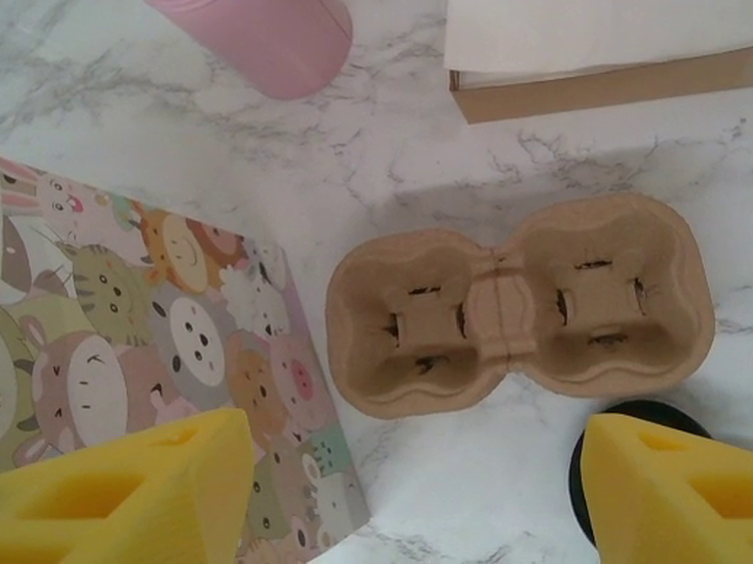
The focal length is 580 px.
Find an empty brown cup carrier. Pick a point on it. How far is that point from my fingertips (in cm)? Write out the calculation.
Where the fingertips would meet: at (416, 437), depth: about 9.3 cm
Empty brown cup carrier: at (516, 303), depth: about 31.7 cm
Ahead = object depth - fingertip depth = 31.7 - 9.3 = 22.4 cm
Right of the fingertips: about 5.6 cm
Down from the fingertips: about 1.1 cm
Total distance = sqrt(ahead^2 + right^2 + down^2) = sqrt(22.4^2 + 5.6^2 + 1.1^2) = 23.1 cm
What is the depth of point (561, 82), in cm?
37.0
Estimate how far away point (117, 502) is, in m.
0.071
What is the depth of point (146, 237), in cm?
30.8
